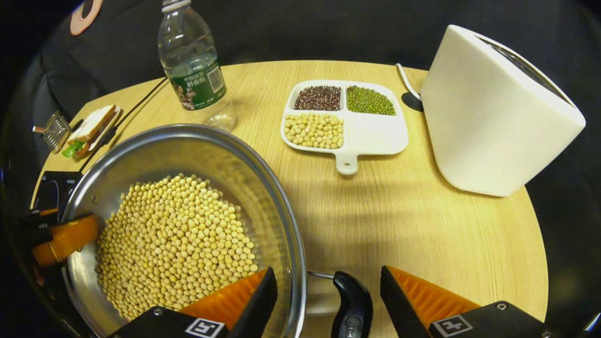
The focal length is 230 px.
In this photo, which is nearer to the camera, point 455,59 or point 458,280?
point 458,280

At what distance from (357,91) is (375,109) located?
52mm

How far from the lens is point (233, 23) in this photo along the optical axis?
1.233 ft

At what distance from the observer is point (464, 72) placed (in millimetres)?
160

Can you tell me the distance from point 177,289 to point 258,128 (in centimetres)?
24.2

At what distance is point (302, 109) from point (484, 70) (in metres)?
0.227

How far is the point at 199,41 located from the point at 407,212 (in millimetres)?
290

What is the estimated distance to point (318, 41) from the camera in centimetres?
41.9

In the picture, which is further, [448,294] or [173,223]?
[173,223]

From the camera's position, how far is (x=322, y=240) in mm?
191

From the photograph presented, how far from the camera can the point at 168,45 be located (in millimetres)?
164

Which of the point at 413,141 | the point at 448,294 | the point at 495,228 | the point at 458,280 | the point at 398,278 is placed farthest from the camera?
the point at 413,141

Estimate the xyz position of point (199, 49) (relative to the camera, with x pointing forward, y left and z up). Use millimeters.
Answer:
(182, 108, 140)

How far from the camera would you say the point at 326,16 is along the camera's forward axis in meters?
0.360

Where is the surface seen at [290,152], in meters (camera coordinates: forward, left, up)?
(0.263, 0.012, 0.023)

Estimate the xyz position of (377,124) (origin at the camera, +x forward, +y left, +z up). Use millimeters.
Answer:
(253, -92, 62)

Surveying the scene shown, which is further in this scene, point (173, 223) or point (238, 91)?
point (238, 91)

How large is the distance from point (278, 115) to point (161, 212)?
211mm

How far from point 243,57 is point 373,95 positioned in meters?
0.345

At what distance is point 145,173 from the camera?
0.678 feet

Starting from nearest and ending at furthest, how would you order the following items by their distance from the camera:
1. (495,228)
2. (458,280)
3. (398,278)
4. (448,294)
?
(448,294)
(398,278)
(458,280)
(495,228)

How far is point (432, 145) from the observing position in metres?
0.231

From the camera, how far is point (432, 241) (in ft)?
0.571
